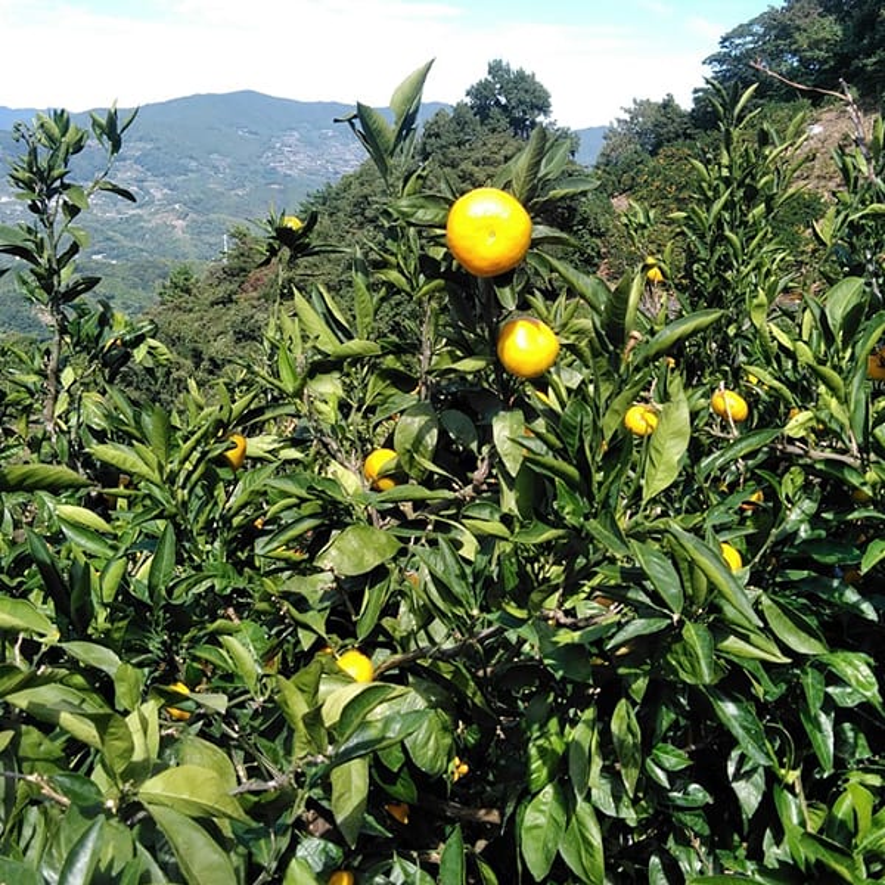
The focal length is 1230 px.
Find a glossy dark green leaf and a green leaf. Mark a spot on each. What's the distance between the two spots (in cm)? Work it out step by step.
Glossy dark green leaf: pixel (191, 792), depth ≈ 86.6 cm
Green leaf: pixel (667, 444), depth ≈ 98.5 cm
Gap across the image ≈ 43.4 cm
Depth gap = 98.5 − 86.6 = 11.9 cm
Distance = √(gap across the image² + depth gap²) = √(43.4² + 11.9²) = 45.0 cm
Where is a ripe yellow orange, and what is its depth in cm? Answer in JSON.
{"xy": [488, 230], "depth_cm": 105.0}
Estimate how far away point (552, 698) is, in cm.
107.0
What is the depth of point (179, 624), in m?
1.101
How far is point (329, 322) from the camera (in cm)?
141.0
